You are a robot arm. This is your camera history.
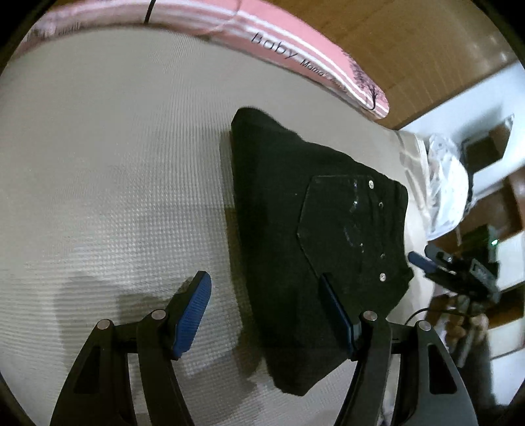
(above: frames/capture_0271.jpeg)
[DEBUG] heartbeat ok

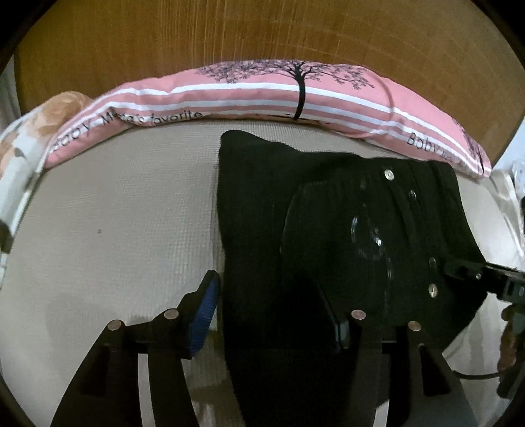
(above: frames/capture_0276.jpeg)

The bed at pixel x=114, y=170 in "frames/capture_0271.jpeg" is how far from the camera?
Close to 12.4 cm.

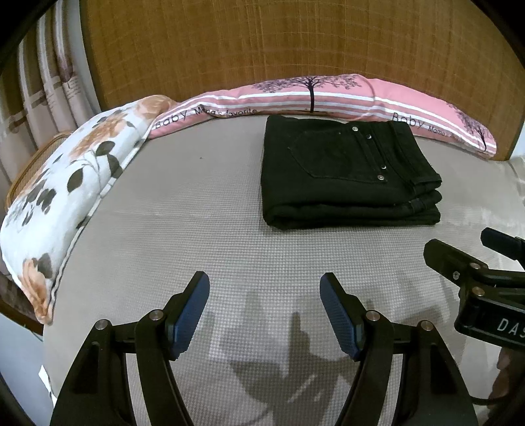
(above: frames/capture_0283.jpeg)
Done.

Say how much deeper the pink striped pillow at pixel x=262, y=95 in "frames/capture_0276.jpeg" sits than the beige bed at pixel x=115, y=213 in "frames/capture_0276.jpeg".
The pink striped pillow at pixel x=262, y=95 in "frames/capture_0276.jpeg" sits 5.8 cm further back.

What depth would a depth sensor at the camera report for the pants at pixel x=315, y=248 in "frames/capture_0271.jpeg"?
The depth is 15.6 cm.

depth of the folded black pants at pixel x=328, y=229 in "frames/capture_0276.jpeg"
I'd say 13.0 cm.

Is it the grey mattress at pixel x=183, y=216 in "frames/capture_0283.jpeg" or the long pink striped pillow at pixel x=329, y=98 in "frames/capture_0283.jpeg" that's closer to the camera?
The grey mattress is in front.

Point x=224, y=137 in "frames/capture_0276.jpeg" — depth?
Close to 16.5 cm.

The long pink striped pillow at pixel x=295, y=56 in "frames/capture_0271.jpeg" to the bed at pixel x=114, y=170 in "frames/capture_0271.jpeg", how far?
It's about 37.2 cm.

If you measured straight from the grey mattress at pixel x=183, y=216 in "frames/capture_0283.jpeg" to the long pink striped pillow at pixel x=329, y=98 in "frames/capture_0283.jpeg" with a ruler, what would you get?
Around 36.9 cm.

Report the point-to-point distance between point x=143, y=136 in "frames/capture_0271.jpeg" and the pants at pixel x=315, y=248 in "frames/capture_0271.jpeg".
It's about 17.6 cm.

